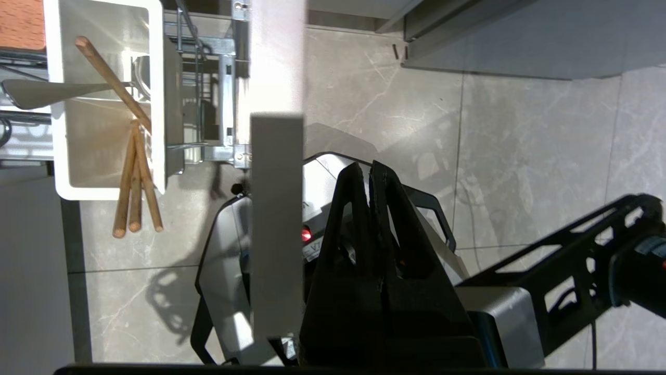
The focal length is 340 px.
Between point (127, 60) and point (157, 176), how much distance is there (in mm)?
150

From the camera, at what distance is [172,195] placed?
2.726 feet

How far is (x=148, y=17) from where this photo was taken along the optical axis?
0.30m

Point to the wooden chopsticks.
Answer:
[132,183]

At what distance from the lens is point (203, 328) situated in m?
0.70

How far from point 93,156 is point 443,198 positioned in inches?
37.01

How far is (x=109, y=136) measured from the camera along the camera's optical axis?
32.3 centimetres

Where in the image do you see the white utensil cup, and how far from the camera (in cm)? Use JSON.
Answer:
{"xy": [103, 98], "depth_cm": 31.5}

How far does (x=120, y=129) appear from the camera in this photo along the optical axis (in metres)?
0.34

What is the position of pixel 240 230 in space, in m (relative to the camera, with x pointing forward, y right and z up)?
(0.666, -0.182, -0.073)

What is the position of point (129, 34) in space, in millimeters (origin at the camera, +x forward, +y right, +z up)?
(328, -200, 158)

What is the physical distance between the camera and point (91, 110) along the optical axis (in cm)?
30.5

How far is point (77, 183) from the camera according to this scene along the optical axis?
290 mm

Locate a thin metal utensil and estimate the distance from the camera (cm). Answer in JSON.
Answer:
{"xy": [46, 92], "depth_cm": 26.2}

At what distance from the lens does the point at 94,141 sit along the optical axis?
1.016 feet
